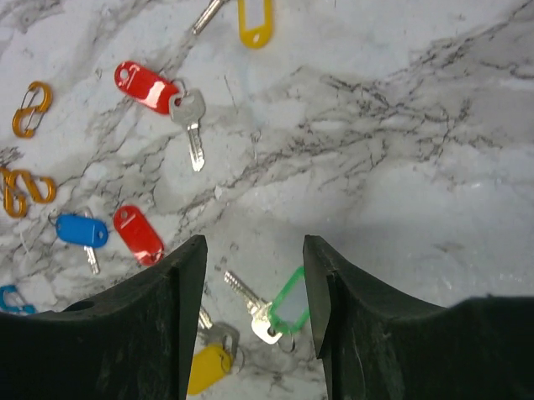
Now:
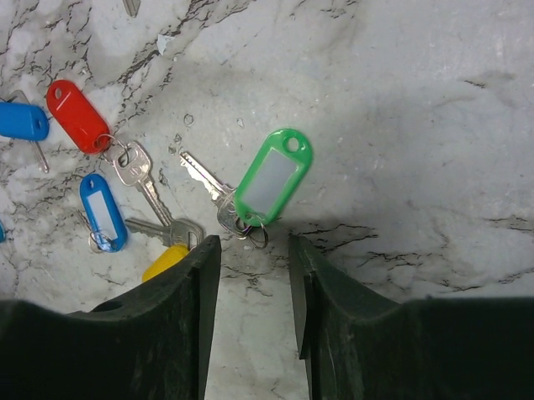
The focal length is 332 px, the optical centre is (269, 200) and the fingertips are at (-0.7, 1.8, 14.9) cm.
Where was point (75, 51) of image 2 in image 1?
[144, 186]
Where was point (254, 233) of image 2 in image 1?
[282, 339]
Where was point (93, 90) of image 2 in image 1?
[155, 215]
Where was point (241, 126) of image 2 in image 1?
[277, 257]
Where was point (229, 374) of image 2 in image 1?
out of view
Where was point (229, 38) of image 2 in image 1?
[272, 196]
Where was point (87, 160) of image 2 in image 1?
[138, 267]
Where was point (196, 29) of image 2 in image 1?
[247, 187]
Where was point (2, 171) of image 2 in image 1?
[51, 268]
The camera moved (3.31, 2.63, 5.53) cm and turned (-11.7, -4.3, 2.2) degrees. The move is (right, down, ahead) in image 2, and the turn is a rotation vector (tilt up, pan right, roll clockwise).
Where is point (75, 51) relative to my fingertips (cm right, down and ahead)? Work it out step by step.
In image 1: (144, 186)
Lens distortion: small
Corrected for the turn = (144, 186) rotated by (11.7, 4.3, -2.2) degrees = (167, 122)
Shift in x = 167 - 75 = 92 px
Pixels from centre = 167 - 269 = -102 px
Depth = (focal length × move right - pixels from centre × move ahead) / shift = (332 × 3.31 - (-102) × 5.53) / 92 = (1098.92 - (-564.06)) / 92 = 1662.98 / 92 = 18.1 cm
Right of the camera ≈ -10.8 cm
Down from the camera ≈ -8.2 cm
From the fingertips = (right, down, depth) - fingertips = (-10.8, -8.2, 18.1) - (-0.7, 1.8, 14.9) = (-10.1, -10.0, 3.2) cm
Would the fingertips close on that exact spot? no
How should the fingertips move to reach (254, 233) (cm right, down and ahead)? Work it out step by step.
In image 1: (282, 339)
Lens distortion: small
Corrected for the turn = (282, 339) rotated by (11.7, 4.3, -2.2) degrees = (309, 264)
Shift in x = 309 - 254 = 55 px
Pixels from centre = 309 - 269 = 40 px
Depth = (focal length × move right - pixels from centre × move ahead) / shift = (332 × 3.31 - 40 × 5.53) / 55 = (1098.92 - 221.2) / 55 = 877.72 / 55 = 16.0 cm
Right of the camera = (x - centre x) × depth / focal length = (254 - 269) × 16.0 / 332 = -0.7 cm
Down from the camera = (y - centre y) × depth / focal length = (233 - 200) × 16.0 / 332 = 1.6 cm
From the fingertips = (right, down, depth) - fingertips = (-0.7, 1.6, 16.0) - (-0.7, 1.8, 14.9) = (0.0, -0.2, 1.1) cm
Would the fingertips close on that exact spot? maybe
